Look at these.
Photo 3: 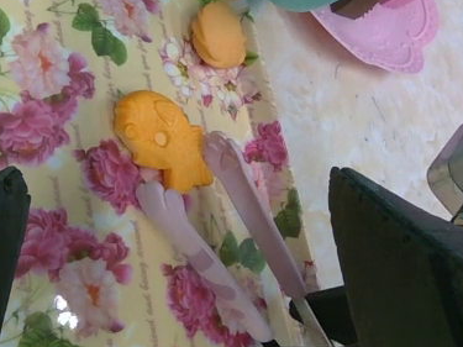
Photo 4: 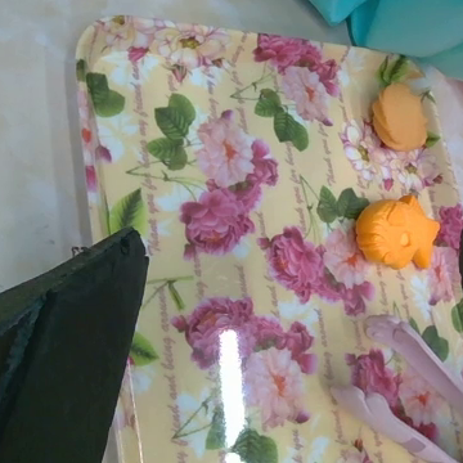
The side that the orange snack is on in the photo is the right.
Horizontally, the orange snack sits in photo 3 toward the left.
